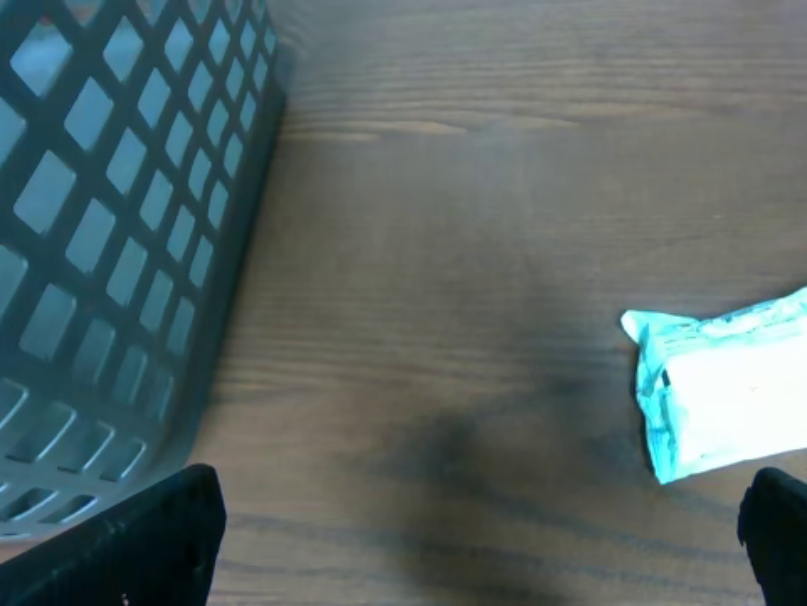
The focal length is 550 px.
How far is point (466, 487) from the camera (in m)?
0.253
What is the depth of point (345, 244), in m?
0.330
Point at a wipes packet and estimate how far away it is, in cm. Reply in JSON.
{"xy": [770, 379], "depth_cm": 23.9}
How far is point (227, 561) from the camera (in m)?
0.248
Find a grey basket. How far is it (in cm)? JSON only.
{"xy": [110, 100], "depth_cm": 19.9}
